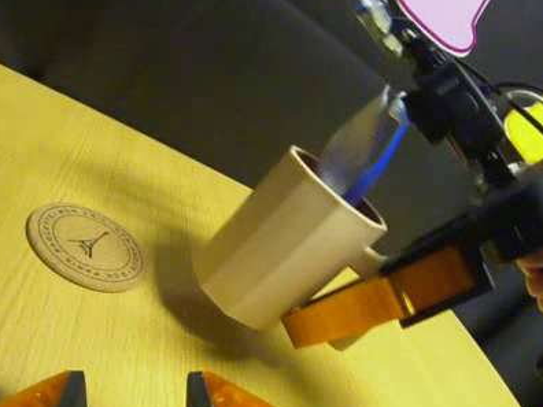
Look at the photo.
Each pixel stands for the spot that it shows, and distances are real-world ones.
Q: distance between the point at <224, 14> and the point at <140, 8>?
9.3 cm
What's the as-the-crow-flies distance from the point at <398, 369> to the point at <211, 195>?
30.4 cm
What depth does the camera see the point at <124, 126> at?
52.4 cm
